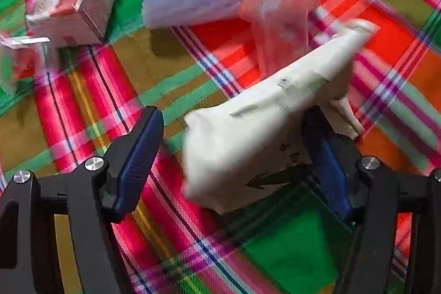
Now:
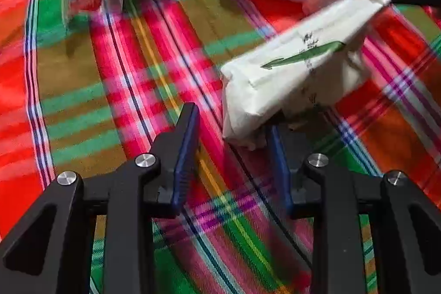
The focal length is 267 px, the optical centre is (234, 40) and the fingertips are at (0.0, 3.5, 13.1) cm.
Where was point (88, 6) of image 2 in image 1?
[25, 71]
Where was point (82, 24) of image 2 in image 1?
[27, 87]
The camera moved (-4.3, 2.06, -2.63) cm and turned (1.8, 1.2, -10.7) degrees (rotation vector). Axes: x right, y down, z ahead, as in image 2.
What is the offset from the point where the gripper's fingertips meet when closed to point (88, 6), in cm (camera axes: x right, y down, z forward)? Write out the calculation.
In image 1: (25, 71)
Lens distortion: too large to triangulate
Depth: about 15.3 cm
Right of the camera: about -9.4 cm
Down from the camera: about -2.2 cm
Offset = (right, down, depth) - fingertips = (-9.4, -2.2, 15.3) - (0.0, 3.5, 13.1) = (-9.4, -5.7, 2.2) cm
Would closing now pinch that exact spot? no
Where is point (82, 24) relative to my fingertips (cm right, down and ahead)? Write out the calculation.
In image 1: (27, 87)
Lens distortion: too large to triangulate
Depth: about 16.3 cm
Right of the camera: about -10.5 cm
Down from the camera: about -1.2 cm
Offset = (right, down, depth) - fingertips = (-10.5, -1.2, 16.3) - (0.0, 3.5, 13.1) = (-10.5, -4.7, 3.2) cm
Would closing now pinch that exact spot? no
